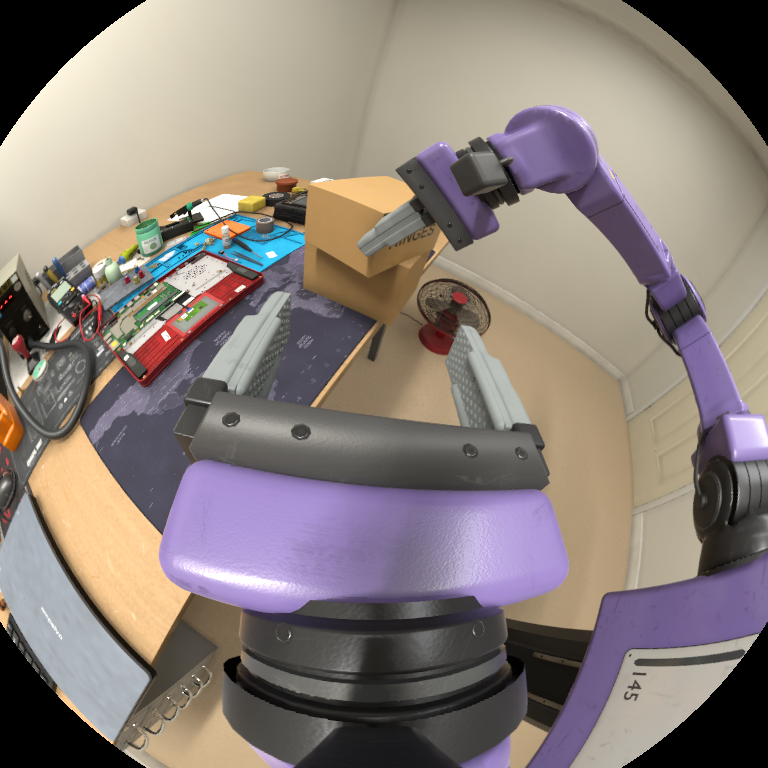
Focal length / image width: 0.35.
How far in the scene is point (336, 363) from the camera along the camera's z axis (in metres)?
0.39

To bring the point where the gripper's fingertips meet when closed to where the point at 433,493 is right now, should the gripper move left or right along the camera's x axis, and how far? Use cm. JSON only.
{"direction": "right", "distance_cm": 1.7}

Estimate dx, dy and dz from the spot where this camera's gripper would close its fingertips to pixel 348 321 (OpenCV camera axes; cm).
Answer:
(-5.3, -7.3, 29.2)

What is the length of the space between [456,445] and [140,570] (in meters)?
0.37

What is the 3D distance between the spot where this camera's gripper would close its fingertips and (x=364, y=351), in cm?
127.0

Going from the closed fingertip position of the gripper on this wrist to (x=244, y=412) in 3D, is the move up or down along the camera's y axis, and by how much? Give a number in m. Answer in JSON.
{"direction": "down", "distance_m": 0.038}

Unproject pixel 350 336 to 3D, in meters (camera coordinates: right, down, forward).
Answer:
(-0.053, -0.075, 0.424)

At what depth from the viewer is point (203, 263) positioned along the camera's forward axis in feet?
1.45

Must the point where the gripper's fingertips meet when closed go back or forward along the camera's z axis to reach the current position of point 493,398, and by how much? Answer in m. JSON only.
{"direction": "back", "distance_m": 0.046}

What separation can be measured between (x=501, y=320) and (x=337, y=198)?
1889mm

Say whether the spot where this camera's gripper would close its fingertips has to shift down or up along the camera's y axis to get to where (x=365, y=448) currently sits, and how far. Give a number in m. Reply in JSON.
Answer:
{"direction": "down", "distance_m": 0.046}

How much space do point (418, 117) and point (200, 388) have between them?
2.23 meters

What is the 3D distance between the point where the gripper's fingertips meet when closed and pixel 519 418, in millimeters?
91

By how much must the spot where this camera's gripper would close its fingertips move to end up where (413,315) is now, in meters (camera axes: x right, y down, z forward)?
(0.191, -0.398, 1.514)

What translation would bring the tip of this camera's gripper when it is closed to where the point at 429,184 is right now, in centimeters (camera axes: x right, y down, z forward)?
(4.4, -13.6, 3.3)

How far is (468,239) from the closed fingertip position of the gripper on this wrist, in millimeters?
145

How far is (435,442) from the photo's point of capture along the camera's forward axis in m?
0.07

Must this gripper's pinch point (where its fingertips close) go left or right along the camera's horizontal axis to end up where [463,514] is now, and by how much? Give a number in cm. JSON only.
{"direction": "right", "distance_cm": 2.3}

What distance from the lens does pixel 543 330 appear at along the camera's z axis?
1990 millimetres

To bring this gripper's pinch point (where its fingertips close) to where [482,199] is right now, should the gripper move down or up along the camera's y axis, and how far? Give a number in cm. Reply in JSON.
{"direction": "up", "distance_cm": 12.3}
